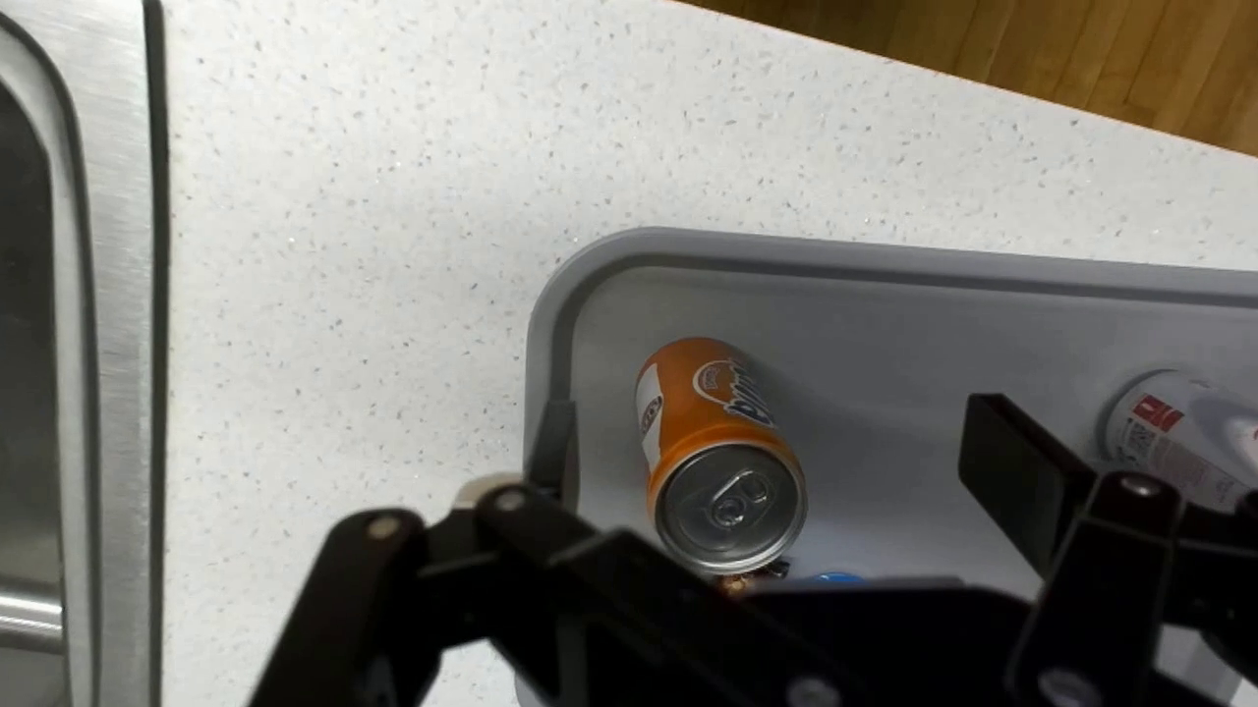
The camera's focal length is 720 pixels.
[request] 8 cm wide hole, the orange can @ column 714, row 433 pass or not
Reply YES or NO.
[reply] YES
[request] Is the orange can @ column 714, row 433 or the grey tray the nearer one?
[reply] the orange can
[request] need distance the orange can @ column 714, row 433 to the silver can @ column 1184, row 443
[reply] 22.6 cm
